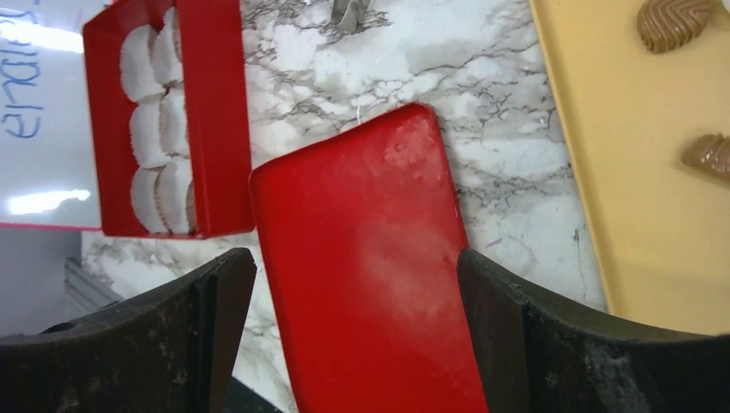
Question: The gripper needs to line up with the chocolate at x=672, y=21; what side-to-side move does that take (cm)?
Answer: right: 15.6 centimetres

Question: Looking at the image, does the yellow tray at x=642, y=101 sit to the right of the end effector?
Answer: yes

Question: Approach-axis distance from fingertips to the red box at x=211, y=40, please. Report lengths in cm.
Answer: 25.8 centimetres

Question: Is it a move to the right to line the TCP up with the red box?
Answer: no

Question: Along the direction of approach, how far does the red lid at x=358, y=218 lie ahead of the tips (cm)?
Answer: 11.1 centimetres

Question: How far must you still advance to be level with the yellow tray (cm)?
Answer: 9.2 centimetres

Question: How far does the arm still need to advance before the fingertips are even with the chocolate at x=672, y=21 (cm)?
Answer: 10.6 centimetres

